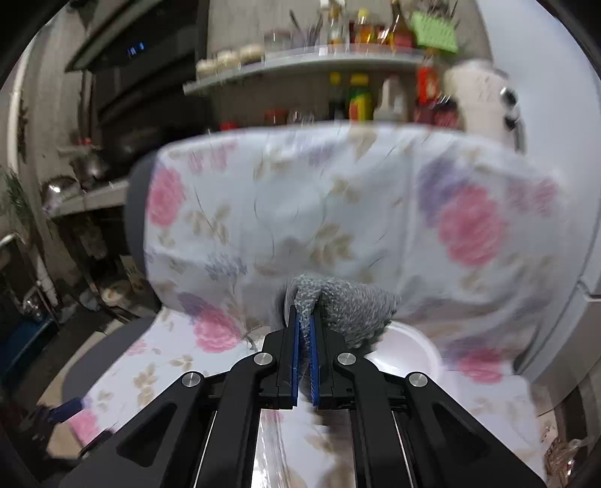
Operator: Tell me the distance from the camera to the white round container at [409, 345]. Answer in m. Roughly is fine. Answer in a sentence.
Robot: The distance between the camera and the white round container at [409, 345] comes out to 0.29 m.
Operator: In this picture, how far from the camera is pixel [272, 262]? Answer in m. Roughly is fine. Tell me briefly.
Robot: From the lens, pixel [272, 262] is about 0.31 m away.
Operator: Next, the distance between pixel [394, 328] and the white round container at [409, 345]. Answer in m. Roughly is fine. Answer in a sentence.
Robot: The segment joining pixel [394, 328] and the white round container at [409, 345] has a length of 0.03 m.
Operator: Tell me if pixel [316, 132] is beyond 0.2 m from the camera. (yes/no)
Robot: Yes
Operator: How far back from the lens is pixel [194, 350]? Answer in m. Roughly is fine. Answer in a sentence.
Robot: The estimated depth of pixel [194, 350] from the camera is 0.37 m.
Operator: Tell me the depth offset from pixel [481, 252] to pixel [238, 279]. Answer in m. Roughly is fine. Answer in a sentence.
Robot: From the camera, pixel [238, 279] is more distant than pixel [481, 252] by 0.09 m.
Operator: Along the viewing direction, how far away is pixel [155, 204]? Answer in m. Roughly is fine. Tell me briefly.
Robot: The depth of pixel [155, 204] is 0.37 m.
